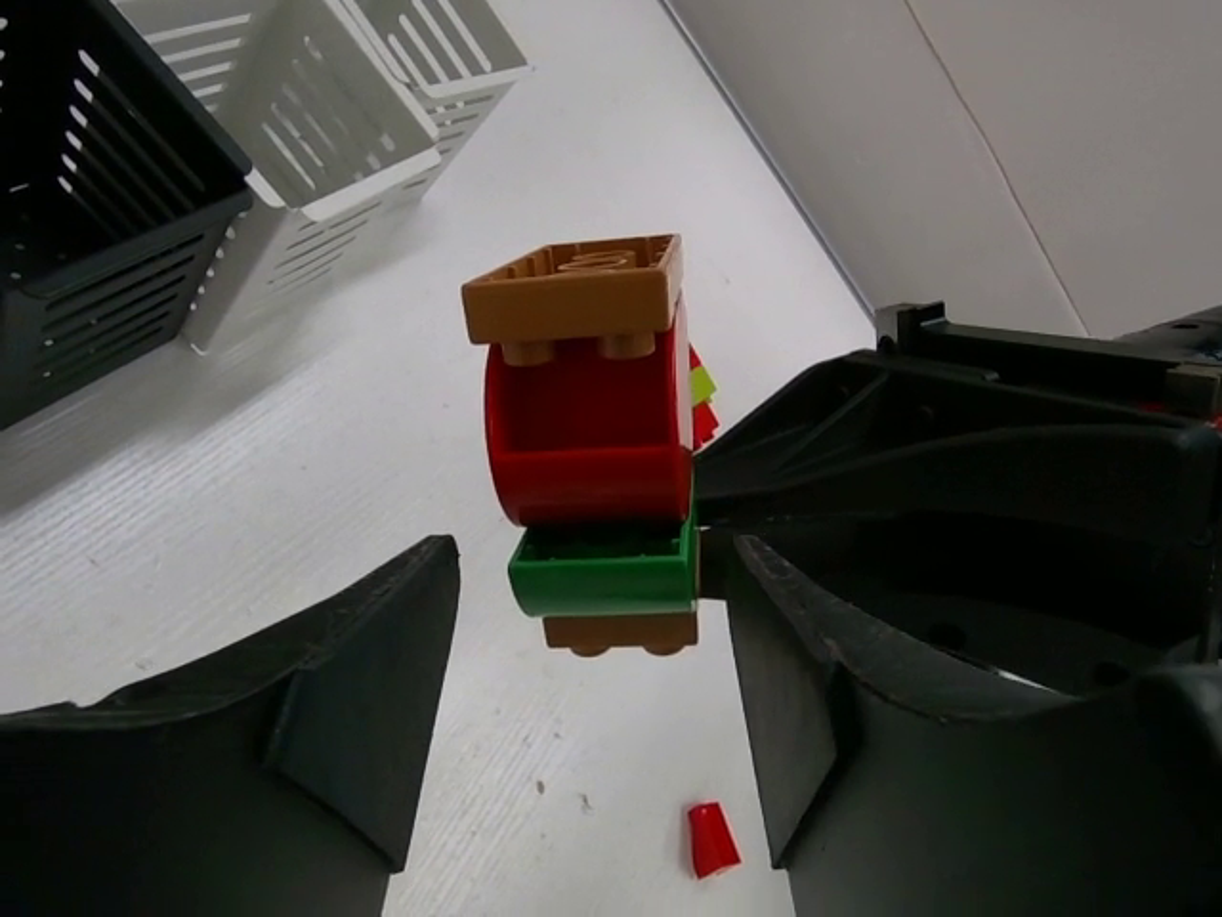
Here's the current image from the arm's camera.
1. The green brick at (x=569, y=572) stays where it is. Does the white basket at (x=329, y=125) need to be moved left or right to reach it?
Right.
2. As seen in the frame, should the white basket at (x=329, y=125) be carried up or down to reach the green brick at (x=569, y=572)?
Down.
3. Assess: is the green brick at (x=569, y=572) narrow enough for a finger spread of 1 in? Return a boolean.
True
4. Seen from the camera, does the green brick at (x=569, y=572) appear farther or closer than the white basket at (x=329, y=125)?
Closer.
